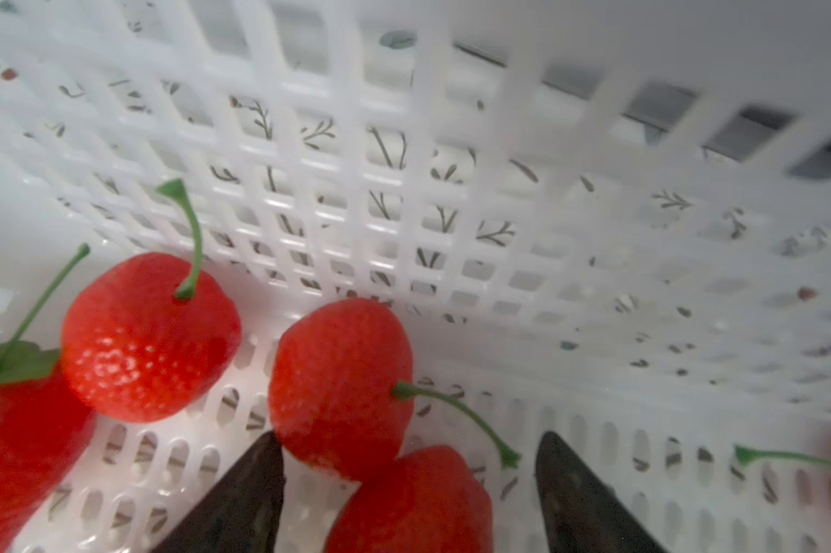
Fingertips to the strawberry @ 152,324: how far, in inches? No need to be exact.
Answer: 3 inches
